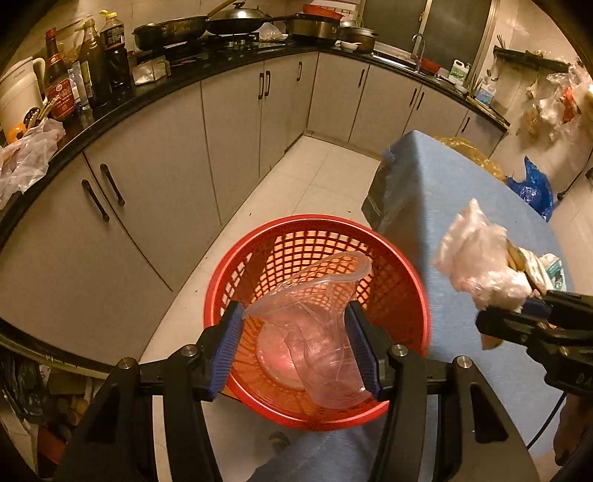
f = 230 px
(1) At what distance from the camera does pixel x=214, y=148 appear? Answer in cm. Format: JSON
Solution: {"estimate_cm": 73.2}
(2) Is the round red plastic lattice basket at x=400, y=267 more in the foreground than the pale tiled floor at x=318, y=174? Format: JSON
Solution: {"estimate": true}
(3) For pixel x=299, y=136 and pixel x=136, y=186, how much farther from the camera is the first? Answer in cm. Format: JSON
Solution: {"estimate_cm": 120.9}
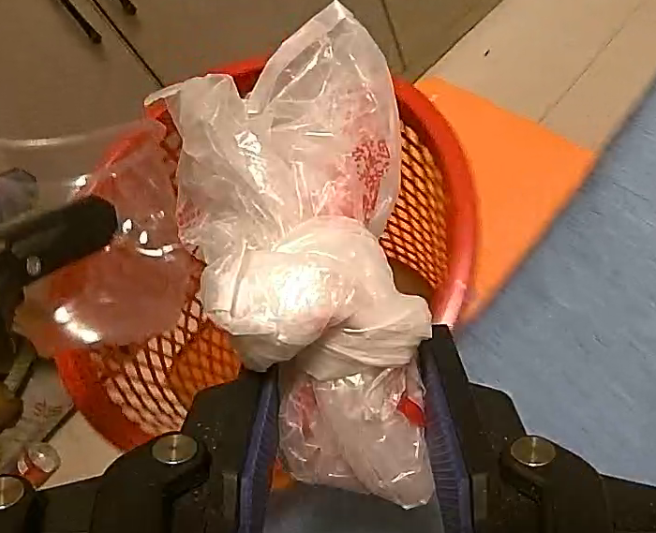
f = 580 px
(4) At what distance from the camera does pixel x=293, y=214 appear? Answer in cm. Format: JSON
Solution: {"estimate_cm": 10.5}
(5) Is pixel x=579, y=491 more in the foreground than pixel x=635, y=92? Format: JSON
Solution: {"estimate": true}
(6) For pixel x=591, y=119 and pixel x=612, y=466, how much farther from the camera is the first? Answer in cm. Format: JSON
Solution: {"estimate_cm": 83.7}
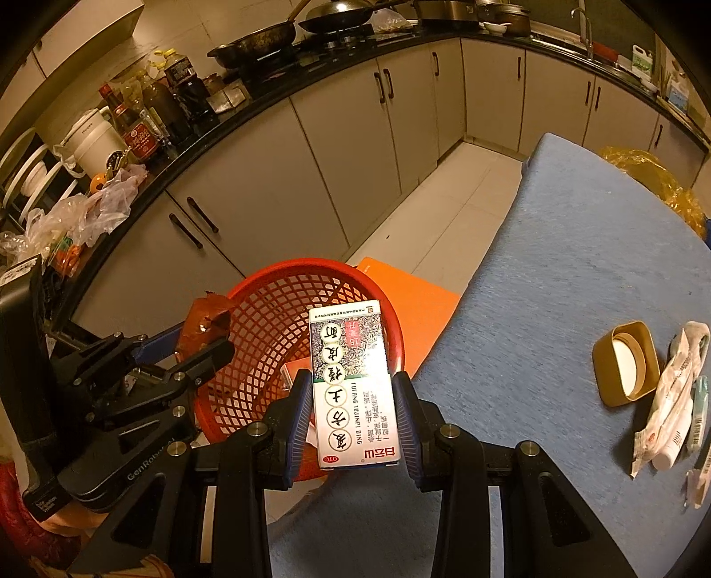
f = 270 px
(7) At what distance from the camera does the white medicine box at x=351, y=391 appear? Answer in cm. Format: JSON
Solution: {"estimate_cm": 11.3}
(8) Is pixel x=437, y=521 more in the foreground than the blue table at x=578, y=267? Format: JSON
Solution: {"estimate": true}
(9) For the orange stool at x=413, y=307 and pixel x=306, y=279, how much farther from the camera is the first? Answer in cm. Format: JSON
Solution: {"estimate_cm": 13.1}
